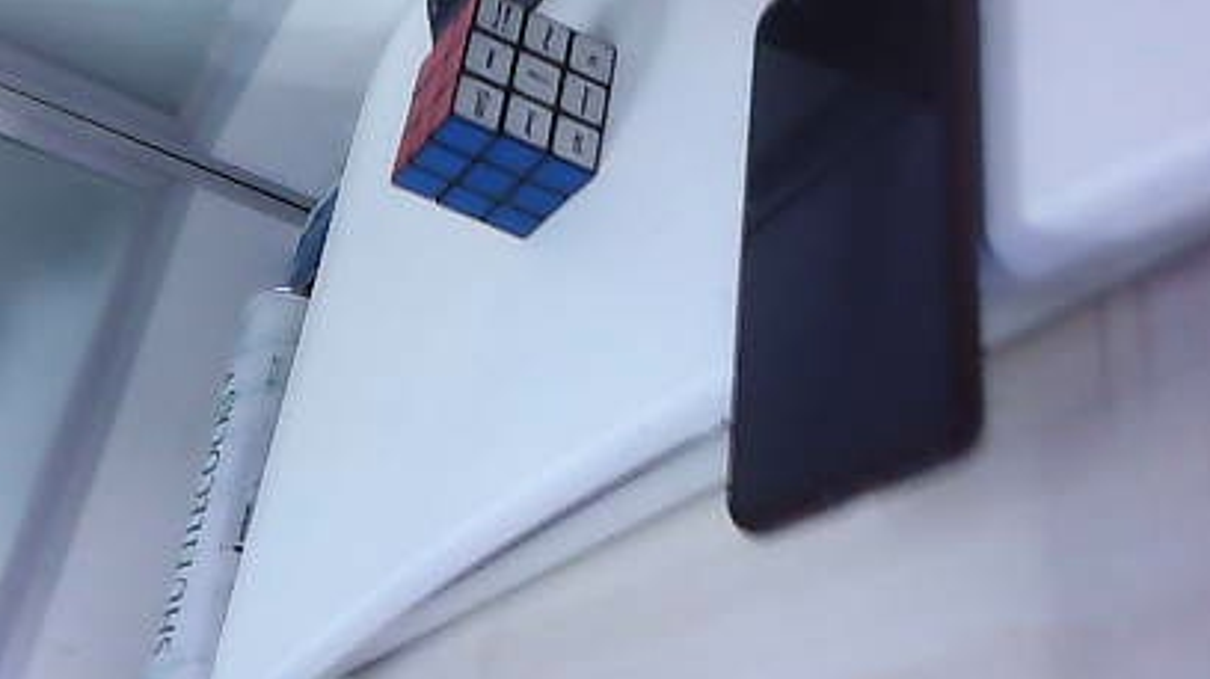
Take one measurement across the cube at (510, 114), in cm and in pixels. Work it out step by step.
True span ≈ 7.7 cm
Edges: (466, 213), (553, 21)
Apparent span = √((553 - 466)² + (213 - 21)²) = 211 px
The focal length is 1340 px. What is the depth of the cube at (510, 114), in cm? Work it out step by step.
Depth = focal length · true span / apparent span = 1340 · 7.7 / 211 = 48.9 cm
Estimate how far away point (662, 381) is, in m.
0.37
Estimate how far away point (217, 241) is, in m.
1.08
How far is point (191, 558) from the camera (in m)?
0.85
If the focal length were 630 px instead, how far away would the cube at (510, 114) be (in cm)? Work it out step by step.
Depth = focal length · true span / apparent span = 630 · 7.7 / 211 = 23.0 cm
